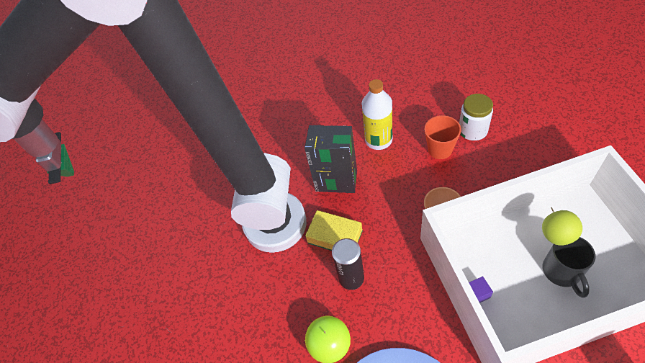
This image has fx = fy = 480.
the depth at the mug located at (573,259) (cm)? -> 95.0 centimeters
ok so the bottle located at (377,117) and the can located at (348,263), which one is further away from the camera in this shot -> the bottle
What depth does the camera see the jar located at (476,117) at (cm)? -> 107.8 centimeters
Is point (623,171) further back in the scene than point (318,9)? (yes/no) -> no
